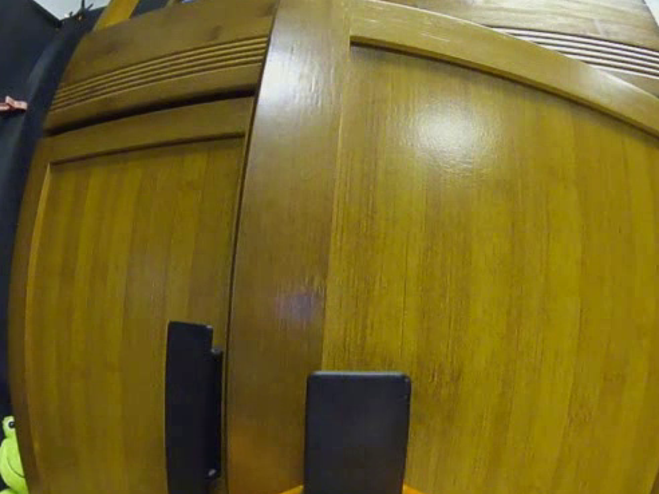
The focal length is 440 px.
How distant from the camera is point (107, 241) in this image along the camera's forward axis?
0.31 metres

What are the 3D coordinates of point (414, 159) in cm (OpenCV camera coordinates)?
(3.5, -4.2, 17.4)

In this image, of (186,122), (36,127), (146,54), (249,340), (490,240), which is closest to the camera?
(249,340)

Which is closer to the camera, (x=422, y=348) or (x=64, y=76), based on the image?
(x=422, y=348)

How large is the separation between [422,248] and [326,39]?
0.11 meters

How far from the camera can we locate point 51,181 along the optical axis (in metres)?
0.34

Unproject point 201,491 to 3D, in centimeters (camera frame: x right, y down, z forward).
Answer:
(-8.6, 17.6, 22.6)

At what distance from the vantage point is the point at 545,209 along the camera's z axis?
0.18 m

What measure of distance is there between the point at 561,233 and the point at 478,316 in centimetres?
6.3

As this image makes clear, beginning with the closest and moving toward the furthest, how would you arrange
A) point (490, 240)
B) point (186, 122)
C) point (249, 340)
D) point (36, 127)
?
point (249, 340) < point (490, 240) < point (186, 122) < point (36, 127)

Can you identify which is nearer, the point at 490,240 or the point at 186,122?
the point at 490,240

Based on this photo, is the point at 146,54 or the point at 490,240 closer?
the point at 490,240

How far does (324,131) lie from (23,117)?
3.540 feet

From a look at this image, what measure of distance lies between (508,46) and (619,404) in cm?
22.2

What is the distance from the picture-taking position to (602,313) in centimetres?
18.2

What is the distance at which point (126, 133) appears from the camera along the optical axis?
323 millimetres

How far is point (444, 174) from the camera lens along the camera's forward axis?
0.17 metres

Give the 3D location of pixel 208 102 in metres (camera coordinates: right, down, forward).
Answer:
(-0.096, -0.133, 0.316)

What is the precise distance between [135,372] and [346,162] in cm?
23.5

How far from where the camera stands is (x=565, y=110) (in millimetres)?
186

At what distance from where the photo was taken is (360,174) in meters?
0.17

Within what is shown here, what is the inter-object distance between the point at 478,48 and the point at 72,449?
438mm

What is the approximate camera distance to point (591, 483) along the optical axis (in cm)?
16.8
